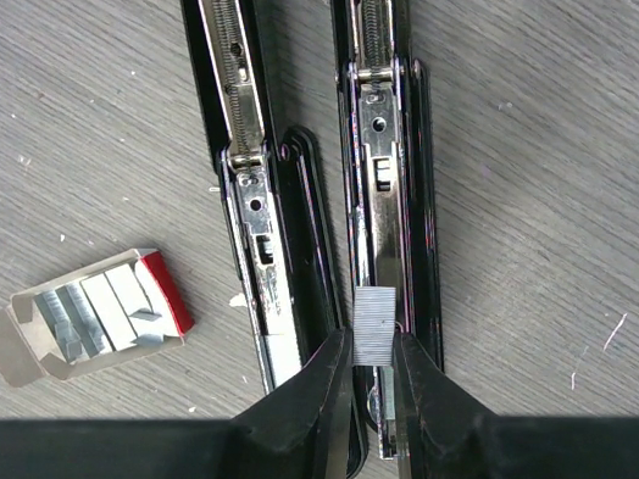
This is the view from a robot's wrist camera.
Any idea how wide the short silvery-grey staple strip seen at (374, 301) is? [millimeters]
12 mm
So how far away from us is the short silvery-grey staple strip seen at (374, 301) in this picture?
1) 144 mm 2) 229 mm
1
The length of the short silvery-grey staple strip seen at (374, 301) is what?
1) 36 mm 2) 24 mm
2
